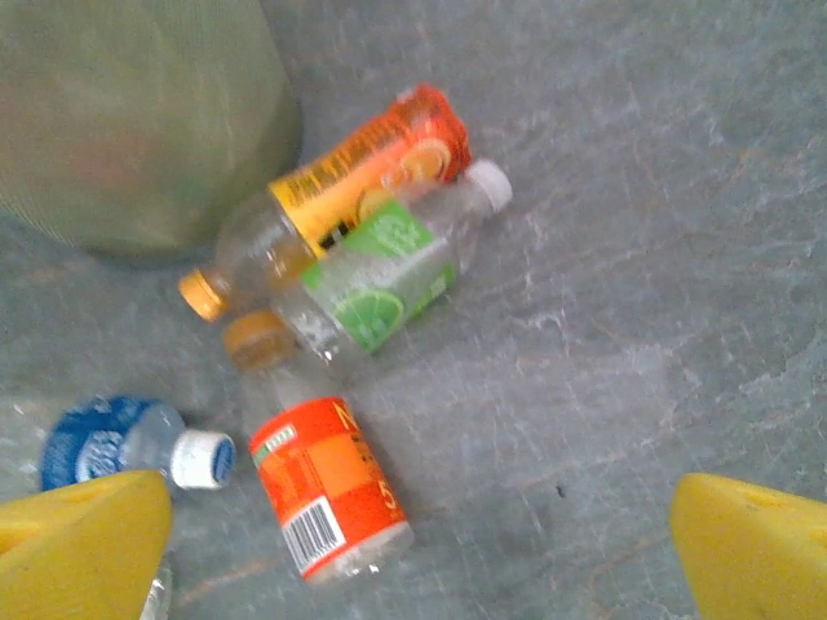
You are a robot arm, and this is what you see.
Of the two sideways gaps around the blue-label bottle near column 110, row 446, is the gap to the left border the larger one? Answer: no
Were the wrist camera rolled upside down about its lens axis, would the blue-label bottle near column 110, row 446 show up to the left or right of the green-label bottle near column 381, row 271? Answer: right
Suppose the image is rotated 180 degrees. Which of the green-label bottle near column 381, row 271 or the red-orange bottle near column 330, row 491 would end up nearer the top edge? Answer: the red-orange bottle
